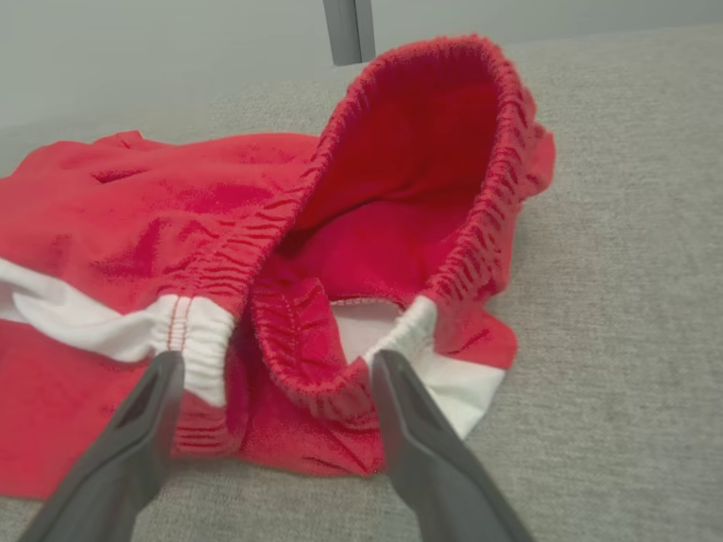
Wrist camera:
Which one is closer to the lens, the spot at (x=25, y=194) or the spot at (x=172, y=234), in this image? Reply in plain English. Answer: The closer one is the spot at (x=172, y=234).
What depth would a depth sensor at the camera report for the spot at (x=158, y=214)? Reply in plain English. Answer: Approximately 13 centimetres.
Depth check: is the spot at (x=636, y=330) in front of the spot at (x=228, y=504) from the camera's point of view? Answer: No.
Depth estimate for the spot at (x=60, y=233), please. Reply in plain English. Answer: I'd estimate 12 centimetres.
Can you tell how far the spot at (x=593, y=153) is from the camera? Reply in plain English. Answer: Estimated at 21 centimetres.
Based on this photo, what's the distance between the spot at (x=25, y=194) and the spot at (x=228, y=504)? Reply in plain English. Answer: approx 13 centimetres
